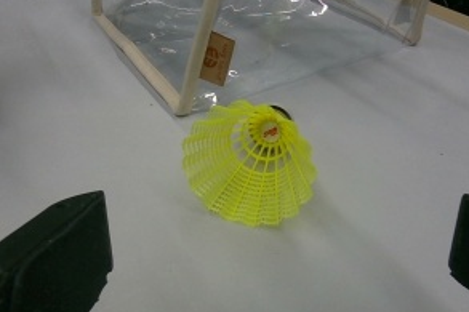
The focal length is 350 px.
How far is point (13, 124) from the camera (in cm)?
23.2
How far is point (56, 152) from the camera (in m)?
0.21
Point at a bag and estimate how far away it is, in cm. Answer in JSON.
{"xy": [215, 44], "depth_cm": 22.3}
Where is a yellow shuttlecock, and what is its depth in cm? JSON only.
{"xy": [248, 167], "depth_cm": 20.1}
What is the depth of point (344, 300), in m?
0.15
